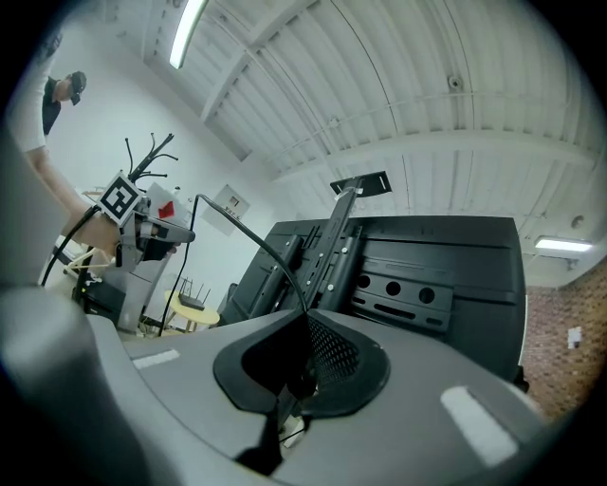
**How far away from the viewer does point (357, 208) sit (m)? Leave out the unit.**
2.30

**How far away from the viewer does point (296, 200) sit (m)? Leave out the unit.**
2.92

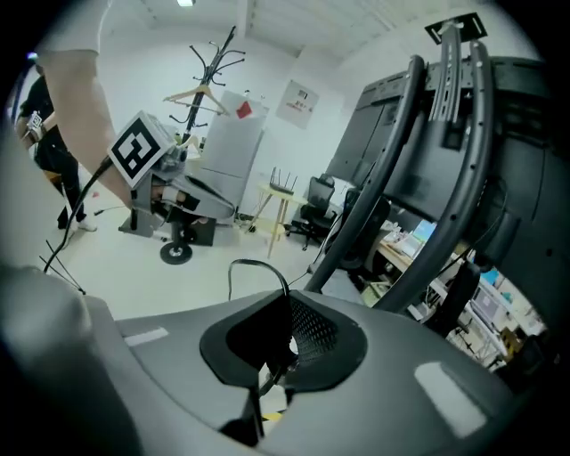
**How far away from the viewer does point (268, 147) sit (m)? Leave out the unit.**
1.68

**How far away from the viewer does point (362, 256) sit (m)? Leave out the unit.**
0.95

